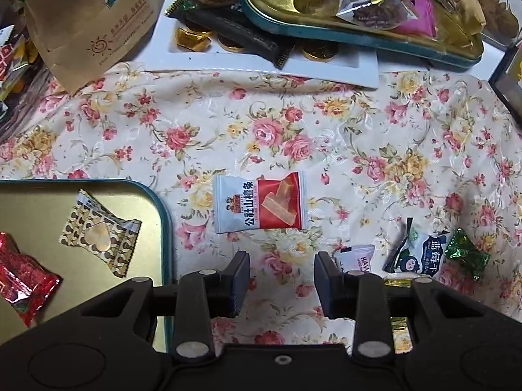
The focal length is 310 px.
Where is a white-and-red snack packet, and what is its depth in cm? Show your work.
Pixel: (245, 203)
Endpoints: (213, 204), (305, 200)
Apparent size = √((305 − 213)² + (204 − 200)²) = 92 px
True size ≈ 7.7 cm
Depth = focal length × true size / apparent size = 310 × 7.7 / 92 = 25.9 cm
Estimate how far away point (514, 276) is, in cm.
28.5
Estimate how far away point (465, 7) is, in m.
0.29
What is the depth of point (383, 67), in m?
0.30
